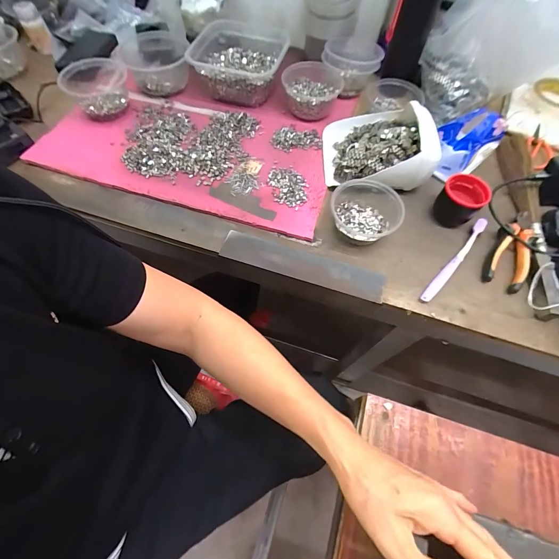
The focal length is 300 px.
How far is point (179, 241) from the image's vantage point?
1.530 ft

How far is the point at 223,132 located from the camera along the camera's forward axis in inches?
21.63

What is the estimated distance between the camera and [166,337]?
32.0 centimetres

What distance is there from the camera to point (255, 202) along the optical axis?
49.2cm

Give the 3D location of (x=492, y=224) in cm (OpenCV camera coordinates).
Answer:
(34.0, -8.7, 47.6)

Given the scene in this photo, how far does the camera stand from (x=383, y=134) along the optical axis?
0.489 m

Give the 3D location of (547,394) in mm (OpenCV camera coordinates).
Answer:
(934, 400, 1038)

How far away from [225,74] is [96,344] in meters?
0.507

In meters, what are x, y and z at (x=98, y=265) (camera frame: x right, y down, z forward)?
(-0.156, -0.012, 0.257)

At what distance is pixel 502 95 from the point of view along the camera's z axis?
58.9cm

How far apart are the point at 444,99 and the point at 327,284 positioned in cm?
44.2

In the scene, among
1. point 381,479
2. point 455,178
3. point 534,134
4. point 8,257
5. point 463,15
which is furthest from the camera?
point 534,134

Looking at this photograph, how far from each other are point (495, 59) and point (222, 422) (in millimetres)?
785

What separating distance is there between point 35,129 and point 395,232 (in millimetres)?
729

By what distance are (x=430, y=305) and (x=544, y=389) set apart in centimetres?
100.2

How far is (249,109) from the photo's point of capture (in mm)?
585

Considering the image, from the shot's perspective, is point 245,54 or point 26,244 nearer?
point 26,244

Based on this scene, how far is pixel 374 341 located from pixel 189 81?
63.6 centimetres

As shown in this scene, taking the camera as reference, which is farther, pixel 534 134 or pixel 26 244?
pixel 534 134

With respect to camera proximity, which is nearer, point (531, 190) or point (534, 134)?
point (531, 190)

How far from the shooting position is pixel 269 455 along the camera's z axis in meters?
0.415

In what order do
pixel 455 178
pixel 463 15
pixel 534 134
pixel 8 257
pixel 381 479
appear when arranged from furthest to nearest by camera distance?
pixel 534 134, pixel 463 15, pixel 455 178, pixel 381 479, pixel 8 257

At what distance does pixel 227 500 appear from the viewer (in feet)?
1.354
